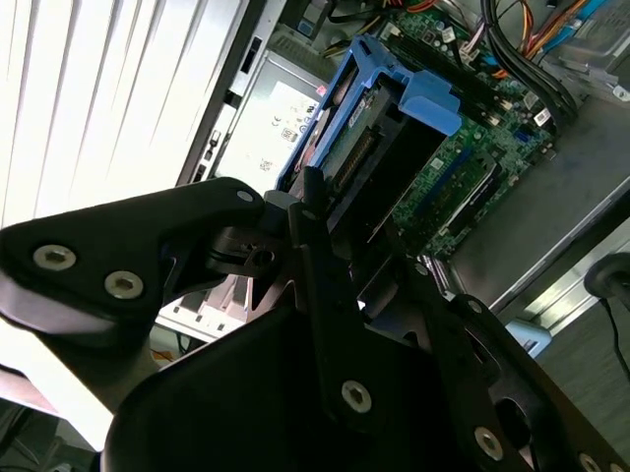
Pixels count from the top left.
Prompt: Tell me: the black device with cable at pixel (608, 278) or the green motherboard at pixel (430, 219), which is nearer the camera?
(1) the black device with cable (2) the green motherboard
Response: 2

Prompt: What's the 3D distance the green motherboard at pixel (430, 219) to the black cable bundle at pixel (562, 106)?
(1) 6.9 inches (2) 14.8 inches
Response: 1

